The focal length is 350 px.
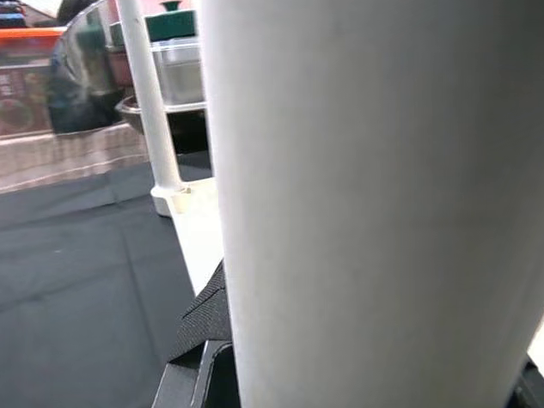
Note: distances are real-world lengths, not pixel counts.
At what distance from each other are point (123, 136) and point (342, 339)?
44.59 inches

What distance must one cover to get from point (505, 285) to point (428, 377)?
0.063 feet

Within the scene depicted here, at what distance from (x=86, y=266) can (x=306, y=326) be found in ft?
1.424

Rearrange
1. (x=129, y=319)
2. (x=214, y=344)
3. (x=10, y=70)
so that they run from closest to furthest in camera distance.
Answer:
1. (x=214, y=344)
2. (x=129, y=319)
3. (x=10, y=70)

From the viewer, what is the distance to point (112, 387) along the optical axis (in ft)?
0.906

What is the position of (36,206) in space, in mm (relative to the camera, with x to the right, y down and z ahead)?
(-387, 4, 569)

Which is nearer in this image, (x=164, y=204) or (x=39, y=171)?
(x=164, y=204)

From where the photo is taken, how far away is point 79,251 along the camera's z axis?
0.448 metres

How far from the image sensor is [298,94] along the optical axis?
4.2 cm

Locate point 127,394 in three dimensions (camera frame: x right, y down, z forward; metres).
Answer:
(-0.112, 0.148, 0.270)

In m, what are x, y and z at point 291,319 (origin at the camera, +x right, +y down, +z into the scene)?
(0.003, 0.018, 0.054)

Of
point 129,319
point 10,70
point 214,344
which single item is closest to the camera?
point 214,344

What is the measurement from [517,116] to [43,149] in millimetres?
1164

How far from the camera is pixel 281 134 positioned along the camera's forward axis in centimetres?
4.5

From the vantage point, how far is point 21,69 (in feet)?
3.025

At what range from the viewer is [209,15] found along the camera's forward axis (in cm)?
4.5

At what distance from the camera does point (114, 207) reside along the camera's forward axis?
551mm

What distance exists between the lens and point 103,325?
1.097 ft

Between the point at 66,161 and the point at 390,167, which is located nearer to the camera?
the point at 390,167

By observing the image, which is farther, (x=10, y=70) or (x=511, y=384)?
(x=10, y=70)

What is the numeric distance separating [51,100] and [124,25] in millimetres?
716

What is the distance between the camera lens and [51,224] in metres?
0.513

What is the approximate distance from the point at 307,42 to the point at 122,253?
45.0 cm
